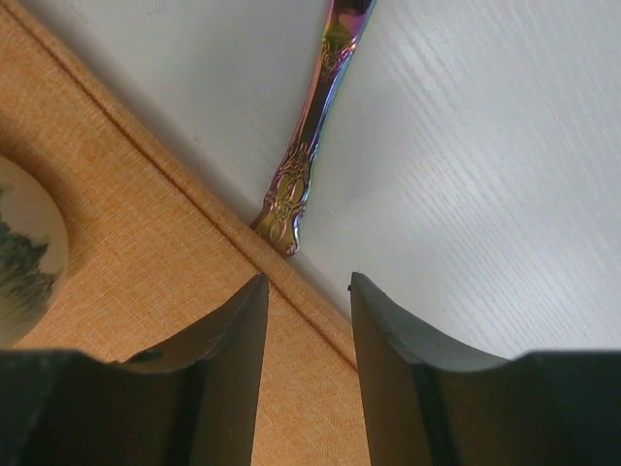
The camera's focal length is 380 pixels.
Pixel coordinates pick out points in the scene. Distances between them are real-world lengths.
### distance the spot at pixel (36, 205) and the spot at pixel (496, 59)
About 0.198m, straight-line.

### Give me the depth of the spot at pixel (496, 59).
Its depth is about 0.144m.

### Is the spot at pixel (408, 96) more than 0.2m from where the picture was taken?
no

